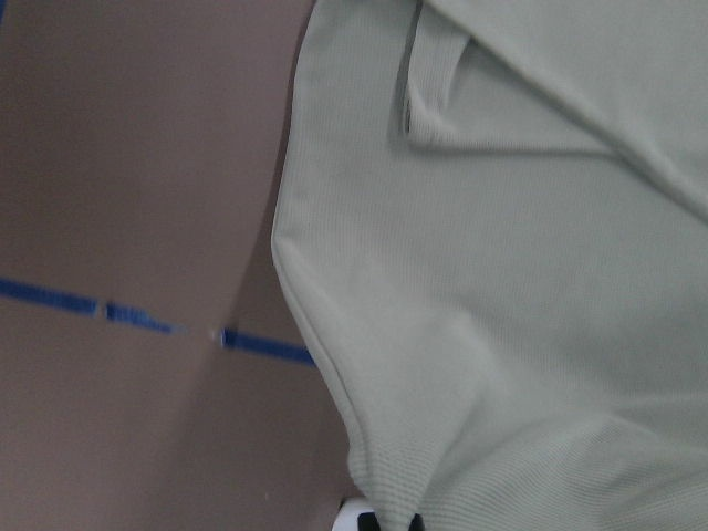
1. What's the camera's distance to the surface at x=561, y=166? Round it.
Depth: 14 inches.
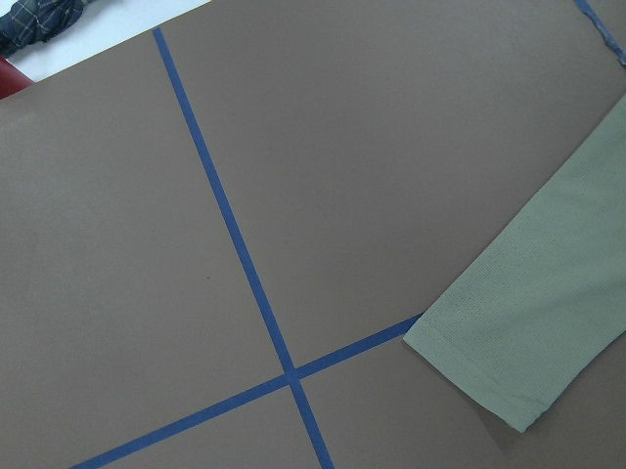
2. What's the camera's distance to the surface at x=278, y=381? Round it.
Depth: 16 inches.
